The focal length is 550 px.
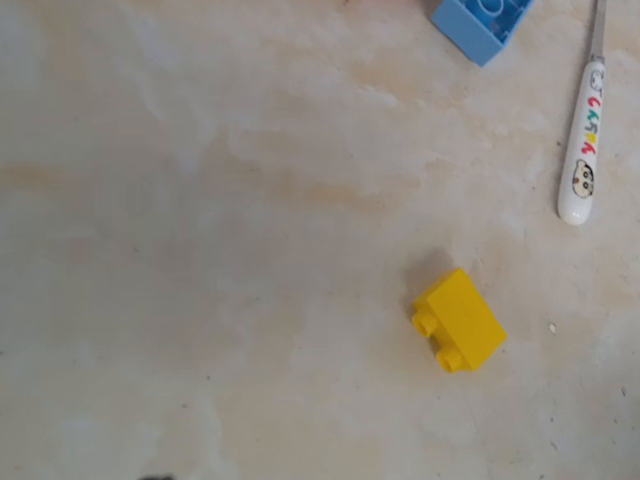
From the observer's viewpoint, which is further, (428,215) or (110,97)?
(428,215)

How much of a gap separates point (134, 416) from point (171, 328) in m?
0.025

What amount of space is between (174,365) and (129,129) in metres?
0.075

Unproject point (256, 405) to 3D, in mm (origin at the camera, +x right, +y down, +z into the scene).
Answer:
(-19, 51, 197)

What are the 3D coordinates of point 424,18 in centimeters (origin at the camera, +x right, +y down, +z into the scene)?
(4.8, -9.3, 23.6)

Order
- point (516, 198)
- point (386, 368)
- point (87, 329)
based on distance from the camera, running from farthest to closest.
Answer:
1. point (516, 198)
2. point (386, 368)
3. point (87, 329)

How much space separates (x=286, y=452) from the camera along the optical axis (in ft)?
0.646

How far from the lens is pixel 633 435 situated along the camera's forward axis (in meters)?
0.233

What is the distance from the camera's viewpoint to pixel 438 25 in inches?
9.16

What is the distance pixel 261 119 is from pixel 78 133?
0.194 ft

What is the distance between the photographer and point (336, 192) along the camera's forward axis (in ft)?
0.704

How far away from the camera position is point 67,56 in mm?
197

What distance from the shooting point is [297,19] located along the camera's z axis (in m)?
0.220

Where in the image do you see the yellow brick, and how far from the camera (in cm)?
(459, 322), 20.4 cm

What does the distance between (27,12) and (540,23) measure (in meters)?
0.215

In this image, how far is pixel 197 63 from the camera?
208mm

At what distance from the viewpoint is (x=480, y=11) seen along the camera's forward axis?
0.221m

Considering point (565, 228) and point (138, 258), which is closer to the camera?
point (138, 258)
